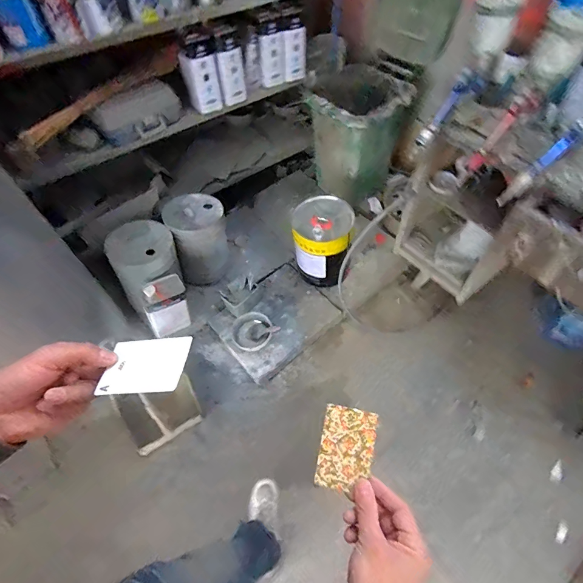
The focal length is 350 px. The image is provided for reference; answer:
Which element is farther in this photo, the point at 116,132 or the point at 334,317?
the point at 334,317

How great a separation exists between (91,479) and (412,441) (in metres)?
1.20

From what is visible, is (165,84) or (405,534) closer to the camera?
(405,534)

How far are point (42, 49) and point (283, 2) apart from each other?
0.93 m

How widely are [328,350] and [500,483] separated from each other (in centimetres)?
76.5

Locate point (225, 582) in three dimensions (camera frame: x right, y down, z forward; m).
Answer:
(-0.135, 0.588, 0.703)

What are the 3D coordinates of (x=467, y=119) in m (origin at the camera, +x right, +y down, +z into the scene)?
(0.531, -0.519, 1.051)

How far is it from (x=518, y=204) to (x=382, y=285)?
722 millimetres

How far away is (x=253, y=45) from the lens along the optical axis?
4.666ft

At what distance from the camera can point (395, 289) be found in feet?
5.35

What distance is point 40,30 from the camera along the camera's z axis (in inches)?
38.87

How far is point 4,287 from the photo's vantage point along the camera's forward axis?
106.8cm

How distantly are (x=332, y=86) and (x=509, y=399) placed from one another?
167.0 cm

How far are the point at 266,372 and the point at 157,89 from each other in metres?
1.23

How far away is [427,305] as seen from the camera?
5.181 feet

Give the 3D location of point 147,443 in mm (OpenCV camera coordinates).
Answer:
(-542, 574, 1312)

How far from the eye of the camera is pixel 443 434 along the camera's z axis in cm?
132.5

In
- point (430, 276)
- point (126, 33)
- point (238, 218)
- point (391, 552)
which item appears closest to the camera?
point (391, 552)

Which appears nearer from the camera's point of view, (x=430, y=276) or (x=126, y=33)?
(x=126, y=33)

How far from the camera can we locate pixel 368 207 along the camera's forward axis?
1.87m

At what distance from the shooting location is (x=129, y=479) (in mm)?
1275

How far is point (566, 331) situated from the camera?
1.37m

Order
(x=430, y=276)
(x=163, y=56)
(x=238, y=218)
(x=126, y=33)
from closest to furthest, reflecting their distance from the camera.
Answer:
(x=126, y=33) < (x=163, y=56) < (x=430, y=276) < (x=238, y=218)
